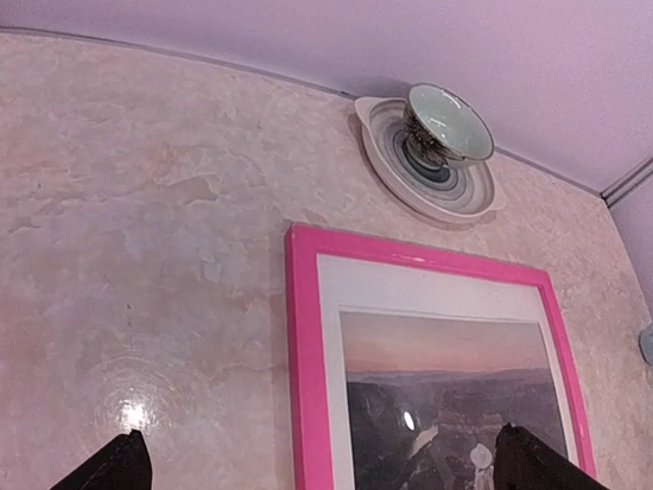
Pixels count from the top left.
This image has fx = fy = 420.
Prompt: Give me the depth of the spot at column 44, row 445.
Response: about 19.9 cm

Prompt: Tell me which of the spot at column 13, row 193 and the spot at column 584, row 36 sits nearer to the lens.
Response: the spot at column 13, row 193

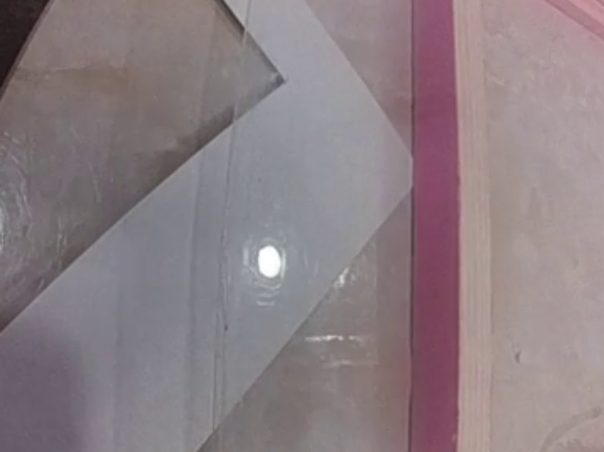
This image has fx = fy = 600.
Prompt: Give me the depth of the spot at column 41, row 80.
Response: about 12.7 cm

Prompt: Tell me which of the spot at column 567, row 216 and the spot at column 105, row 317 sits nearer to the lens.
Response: the spot at column 105, row 317

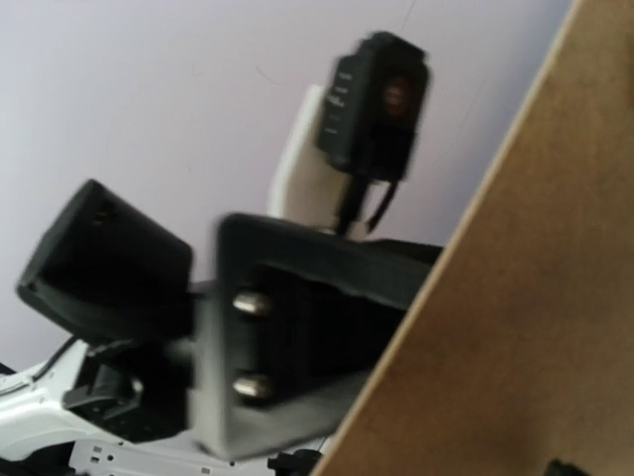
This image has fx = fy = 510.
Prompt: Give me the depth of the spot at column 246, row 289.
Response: about 12.4 cm

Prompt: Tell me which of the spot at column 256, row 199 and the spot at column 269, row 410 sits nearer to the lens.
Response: the spot at column 269, row 410

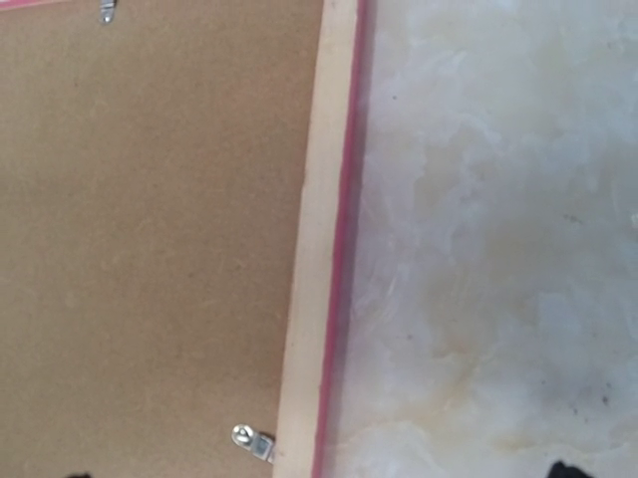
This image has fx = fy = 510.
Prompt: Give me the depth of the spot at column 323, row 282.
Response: about 19.1 cm

